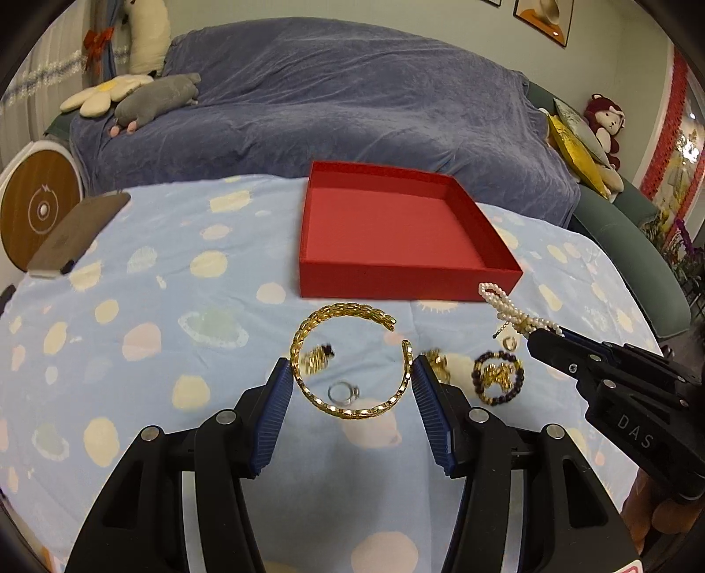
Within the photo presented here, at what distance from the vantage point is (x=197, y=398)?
178 millimetres

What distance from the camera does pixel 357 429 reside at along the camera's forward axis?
188mm

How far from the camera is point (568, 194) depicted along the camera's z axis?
2.922ft

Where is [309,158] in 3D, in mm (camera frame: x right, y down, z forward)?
(-141, -434, 775)

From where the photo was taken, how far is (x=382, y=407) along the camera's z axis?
0.118m

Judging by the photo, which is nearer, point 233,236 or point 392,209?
point 233,236

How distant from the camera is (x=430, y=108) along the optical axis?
0.986 metres

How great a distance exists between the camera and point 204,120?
69.0cm

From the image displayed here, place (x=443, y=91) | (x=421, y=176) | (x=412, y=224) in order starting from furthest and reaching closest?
(x=443, y=91)
(x=421, y=176)
(x=412, y=224)

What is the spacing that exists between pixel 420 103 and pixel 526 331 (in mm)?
1233

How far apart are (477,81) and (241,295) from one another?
156.9 cm

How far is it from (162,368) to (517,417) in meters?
0.322

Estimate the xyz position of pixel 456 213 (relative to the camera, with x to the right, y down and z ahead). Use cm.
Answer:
(16.8, -13.6, 41.2)

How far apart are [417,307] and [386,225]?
0.484 ft

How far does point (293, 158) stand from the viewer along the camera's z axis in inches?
30.25

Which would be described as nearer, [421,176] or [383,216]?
[383,216]

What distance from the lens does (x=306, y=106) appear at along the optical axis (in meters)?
0.849
